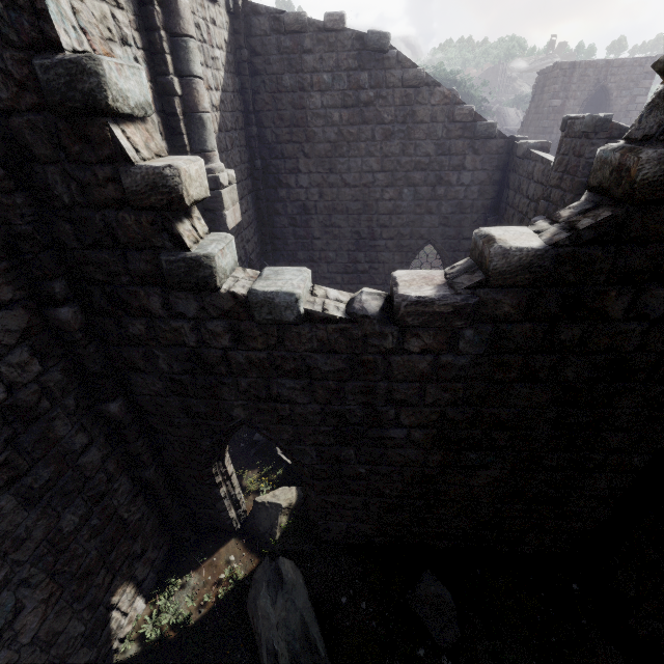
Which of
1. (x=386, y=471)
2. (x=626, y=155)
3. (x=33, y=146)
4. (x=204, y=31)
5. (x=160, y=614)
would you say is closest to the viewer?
(x=626, y=155)

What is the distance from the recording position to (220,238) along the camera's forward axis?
14.5 feet

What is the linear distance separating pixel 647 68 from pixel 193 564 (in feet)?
116

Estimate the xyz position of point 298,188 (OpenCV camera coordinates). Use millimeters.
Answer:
(-1235, -5265, 12164)

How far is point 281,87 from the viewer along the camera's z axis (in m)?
10.7

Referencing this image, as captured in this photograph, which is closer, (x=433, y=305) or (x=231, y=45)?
(x=433, y=305)

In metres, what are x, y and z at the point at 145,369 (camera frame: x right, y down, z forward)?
(-2.82, 0.57, 5.03)

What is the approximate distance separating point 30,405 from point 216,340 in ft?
7.66

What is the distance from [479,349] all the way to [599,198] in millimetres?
2098

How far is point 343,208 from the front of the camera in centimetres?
1238

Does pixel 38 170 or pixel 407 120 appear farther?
pixel 407 120

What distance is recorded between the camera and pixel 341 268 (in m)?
13.7

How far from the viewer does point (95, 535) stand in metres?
5.19

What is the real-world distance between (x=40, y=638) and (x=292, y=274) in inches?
227

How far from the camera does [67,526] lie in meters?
4.69

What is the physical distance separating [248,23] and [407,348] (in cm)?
1154

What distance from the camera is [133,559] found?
6.05 metres

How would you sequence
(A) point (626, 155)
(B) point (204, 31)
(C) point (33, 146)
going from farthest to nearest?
(B) point (204, 31), (C) point (33, 146), (A) point (626, 155)

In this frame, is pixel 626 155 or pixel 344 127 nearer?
pixel 626 155

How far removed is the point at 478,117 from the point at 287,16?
6525 millimetres

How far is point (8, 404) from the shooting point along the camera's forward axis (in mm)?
3877

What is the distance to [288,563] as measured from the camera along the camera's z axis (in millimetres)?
6457

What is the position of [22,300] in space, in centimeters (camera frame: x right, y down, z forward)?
(-374, -38, 401)
